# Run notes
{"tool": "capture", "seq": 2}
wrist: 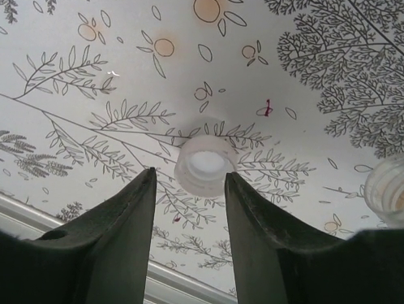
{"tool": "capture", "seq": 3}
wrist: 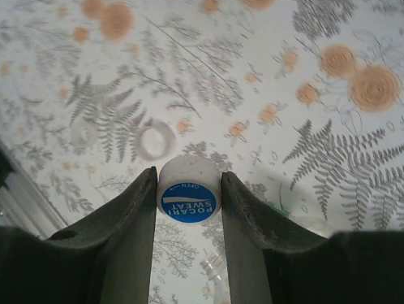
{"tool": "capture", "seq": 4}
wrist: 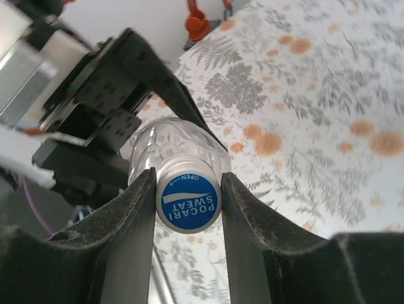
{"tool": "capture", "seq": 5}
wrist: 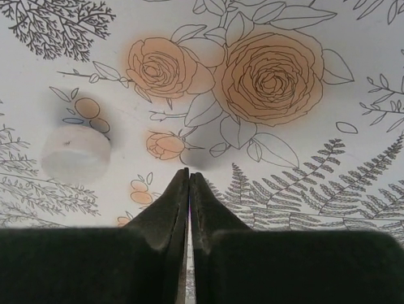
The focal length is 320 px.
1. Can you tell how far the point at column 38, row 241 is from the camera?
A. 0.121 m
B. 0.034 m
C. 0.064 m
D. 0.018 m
B. 0.034 m
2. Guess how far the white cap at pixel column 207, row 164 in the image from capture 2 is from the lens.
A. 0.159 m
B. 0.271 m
A. 0.159 m
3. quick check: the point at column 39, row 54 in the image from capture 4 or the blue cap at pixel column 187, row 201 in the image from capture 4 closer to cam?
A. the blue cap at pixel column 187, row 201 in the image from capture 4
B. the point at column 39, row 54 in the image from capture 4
A. the blue cap at pixel column 187, row 201 in the image from capture 4
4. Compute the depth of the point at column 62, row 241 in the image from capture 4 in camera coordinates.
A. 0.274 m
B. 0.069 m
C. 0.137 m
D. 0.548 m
B. 0.069 m
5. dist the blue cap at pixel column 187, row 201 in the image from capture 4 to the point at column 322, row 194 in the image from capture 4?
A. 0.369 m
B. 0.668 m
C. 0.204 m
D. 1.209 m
A. 0.369 m
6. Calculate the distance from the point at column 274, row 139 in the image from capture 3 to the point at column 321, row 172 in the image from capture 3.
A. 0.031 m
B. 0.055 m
B. 0.055 m
